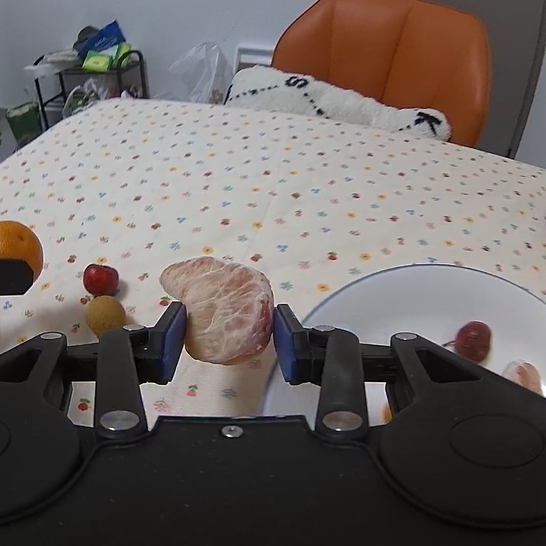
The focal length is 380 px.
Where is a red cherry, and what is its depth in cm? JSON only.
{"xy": [100, 277], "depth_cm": 23.5}
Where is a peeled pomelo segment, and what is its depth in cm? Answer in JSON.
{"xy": [224, 309], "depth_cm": 13.1}
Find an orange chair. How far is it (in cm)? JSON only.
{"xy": [389, 52], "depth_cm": 68.0}
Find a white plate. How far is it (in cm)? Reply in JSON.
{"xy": [389, 302], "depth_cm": 20.3}
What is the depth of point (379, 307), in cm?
20.1
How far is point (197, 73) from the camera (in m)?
1.525
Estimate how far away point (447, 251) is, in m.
0.273
